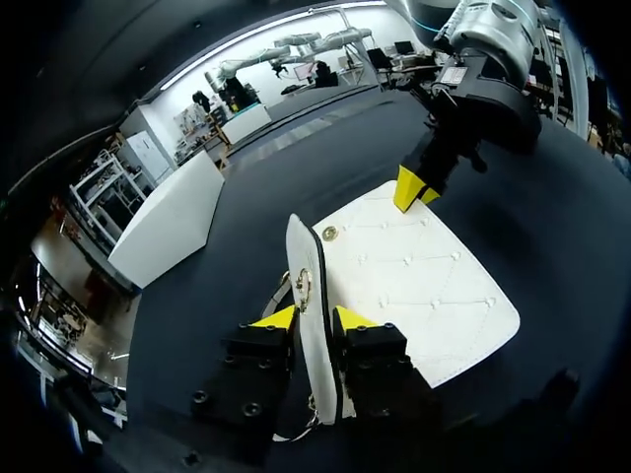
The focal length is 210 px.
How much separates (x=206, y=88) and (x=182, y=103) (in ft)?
2.206

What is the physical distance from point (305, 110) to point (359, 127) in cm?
73.1

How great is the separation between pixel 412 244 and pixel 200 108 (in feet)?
17.539

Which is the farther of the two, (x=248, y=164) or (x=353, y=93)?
(x=353, y=93)

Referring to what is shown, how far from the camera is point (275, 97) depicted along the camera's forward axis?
4144 mm

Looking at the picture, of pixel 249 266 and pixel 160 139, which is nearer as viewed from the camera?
pixel 249 266

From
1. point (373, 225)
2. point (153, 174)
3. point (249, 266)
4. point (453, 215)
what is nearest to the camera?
point (373, 225)

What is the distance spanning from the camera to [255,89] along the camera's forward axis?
3863mm

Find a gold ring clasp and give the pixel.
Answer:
(304, 280)

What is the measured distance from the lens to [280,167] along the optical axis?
55.5cm

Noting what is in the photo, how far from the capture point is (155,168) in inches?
124.96

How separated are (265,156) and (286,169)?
0.228m

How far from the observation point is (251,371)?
0.215ft

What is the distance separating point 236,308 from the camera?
270mm

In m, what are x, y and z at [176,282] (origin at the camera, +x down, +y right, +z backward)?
(0.106, -0.308, -0.384)

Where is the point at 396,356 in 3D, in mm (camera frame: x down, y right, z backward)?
(51, 35, -73)

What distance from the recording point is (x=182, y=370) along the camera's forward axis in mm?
221

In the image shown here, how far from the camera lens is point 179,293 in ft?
1.156
